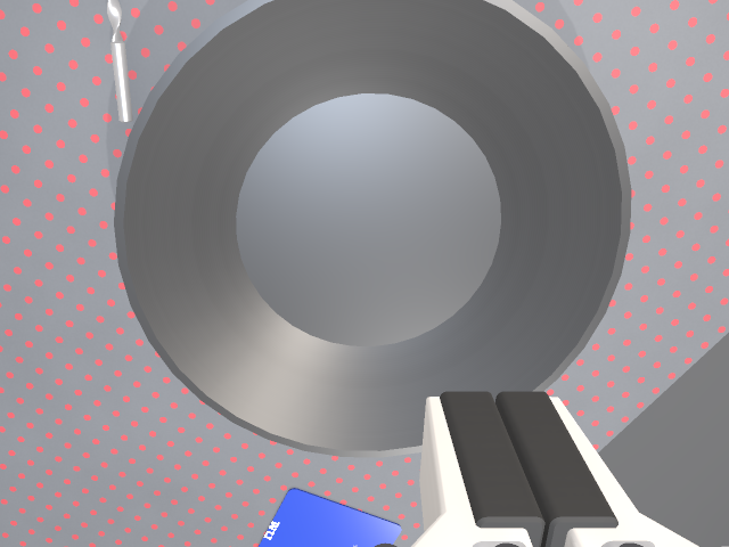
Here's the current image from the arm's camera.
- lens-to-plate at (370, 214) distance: 8.7 inches
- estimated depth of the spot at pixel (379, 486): 10.6 inches
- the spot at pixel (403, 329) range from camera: 9.4 inches
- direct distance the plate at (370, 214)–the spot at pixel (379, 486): 4.8 inches
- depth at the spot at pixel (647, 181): 8.9 inches
